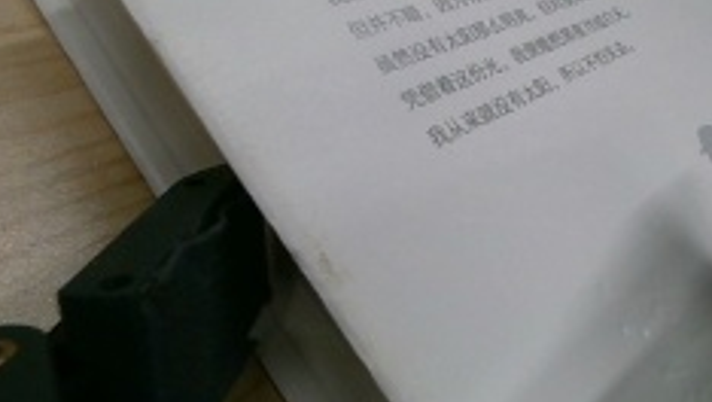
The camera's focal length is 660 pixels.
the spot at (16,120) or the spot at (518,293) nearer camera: spot at (518,293)
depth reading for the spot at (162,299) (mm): 66
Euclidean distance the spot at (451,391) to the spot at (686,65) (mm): 78
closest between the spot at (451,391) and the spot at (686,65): spot at (451,391)
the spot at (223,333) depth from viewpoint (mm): 80
